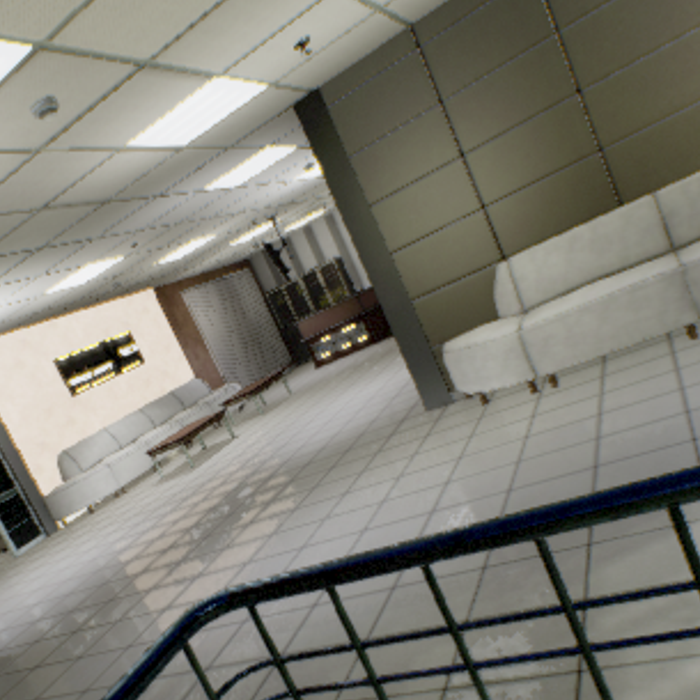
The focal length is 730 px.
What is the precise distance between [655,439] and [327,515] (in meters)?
2.37

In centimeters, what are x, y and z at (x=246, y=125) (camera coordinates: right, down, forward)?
(-105, -207, 737)

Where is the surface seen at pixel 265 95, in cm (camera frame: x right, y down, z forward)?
(-80, -213, 676)

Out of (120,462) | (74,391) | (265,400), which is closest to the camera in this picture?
(120,462)

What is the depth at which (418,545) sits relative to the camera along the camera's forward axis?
1.66 metres

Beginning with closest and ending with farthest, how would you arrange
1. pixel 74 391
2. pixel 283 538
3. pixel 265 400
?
pixel 283 538
pixel 74 391
pixel 265 400

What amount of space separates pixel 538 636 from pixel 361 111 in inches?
222

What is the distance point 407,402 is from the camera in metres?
8.80

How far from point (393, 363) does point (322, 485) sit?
6072mm

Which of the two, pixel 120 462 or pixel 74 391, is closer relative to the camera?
pixel 120 462

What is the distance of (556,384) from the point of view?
6626 millimetres

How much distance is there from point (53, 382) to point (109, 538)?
480cm

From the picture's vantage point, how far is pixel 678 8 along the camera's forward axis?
6.63m

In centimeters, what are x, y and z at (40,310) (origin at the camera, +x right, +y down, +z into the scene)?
(-501, -61, 1142)

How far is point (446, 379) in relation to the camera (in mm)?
7747

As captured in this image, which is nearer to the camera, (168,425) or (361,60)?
(361,60)

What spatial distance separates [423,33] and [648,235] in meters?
2.59

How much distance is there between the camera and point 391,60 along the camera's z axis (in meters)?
7.28

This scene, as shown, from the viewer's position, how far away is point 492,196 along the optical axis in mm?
7275

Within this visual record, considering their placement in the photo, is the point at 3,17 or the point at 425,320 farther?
the point at 425,320

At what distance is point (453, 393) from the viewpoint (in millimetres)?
7743

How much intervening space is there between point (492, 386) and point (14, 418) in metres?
8.12

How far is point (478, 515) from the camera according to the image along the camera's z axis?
4442 millimetres
